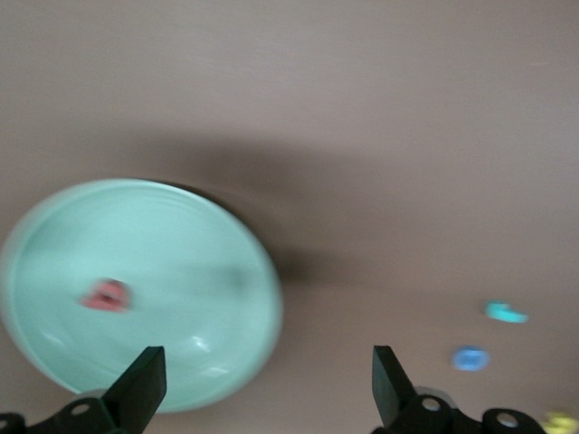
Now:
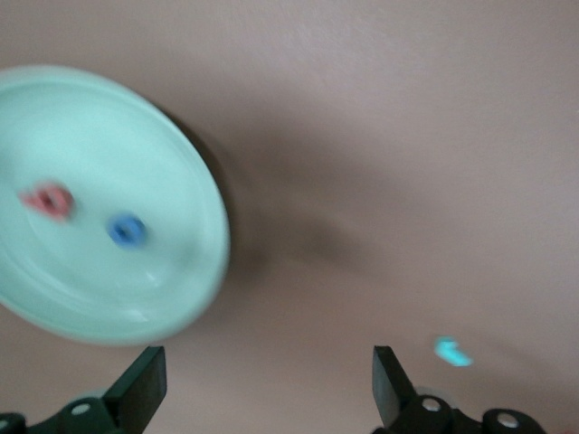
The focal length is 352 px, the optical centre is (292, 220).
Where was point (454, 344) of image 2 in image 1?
[506, 306]
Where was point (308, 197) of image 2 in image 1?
[329, 217]
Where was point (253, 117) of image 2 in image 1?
[260, 166]
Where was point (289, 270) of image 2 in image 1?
[332, 287]
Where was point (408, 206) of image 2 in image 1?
[419, 195]
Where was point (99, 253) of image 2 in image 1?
[161, 329]
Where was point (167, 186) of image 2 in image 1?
[204, 249]
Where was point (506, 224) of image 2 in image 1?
[510, 181]
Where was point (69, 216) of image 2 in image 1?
[128, 303]
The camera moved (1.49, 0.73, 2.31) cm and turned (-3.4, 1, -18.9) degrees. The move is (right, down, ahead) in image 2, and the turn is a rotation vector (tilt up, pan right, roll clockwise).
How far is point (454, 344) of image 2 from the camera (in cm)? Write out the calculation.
Same point in image 1: (506, 306)
Lens distortion: small
Without the rotation = (506, 306) rotated by (3.4, -1, 18.9) degrees = (459, 345)
Parallax in x = 459 - 454 = 5 px, too small to triangulate
Estimated depth ≈ 30.9 cm
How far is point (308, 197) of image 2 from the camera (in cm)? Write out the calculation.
Same point in image 1: (329, 217)
Lens distortion: small
Without the rotation = (329, 217) rotated by (3.4, -1, 18.9) degrees = (325, 208)
Parallax in x = 325 - 308 = 17 px
Pixels from centre = 325 - 292 = 33 px
Depth = (focal length × move right - pixels from centre × move ahead) / parallax = (352 × 1.49 - 33 × 2.31) / 17 = (524.48 - 76.23) / 17 = 448.25 / 17 = 26.4 cm
